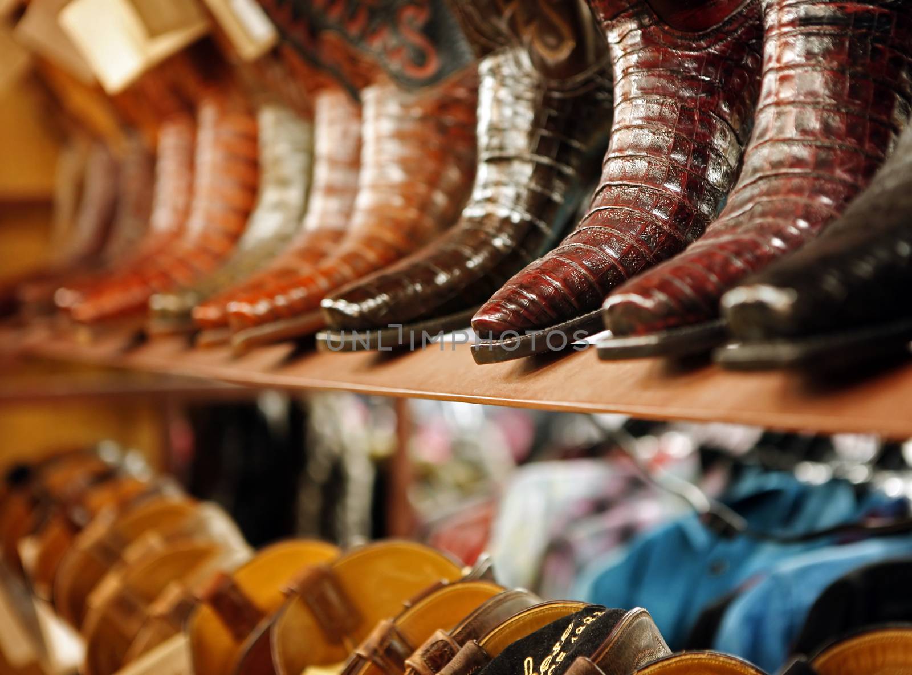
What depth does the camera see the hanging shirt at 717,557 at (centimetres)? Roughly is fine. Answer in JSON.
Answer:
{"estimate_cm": 154}
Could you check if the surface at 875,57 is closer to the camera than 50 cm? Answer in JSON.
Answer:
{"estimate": false}
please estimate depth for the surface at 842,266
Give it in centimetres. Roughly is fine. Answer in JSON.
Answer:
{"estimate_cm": 72}
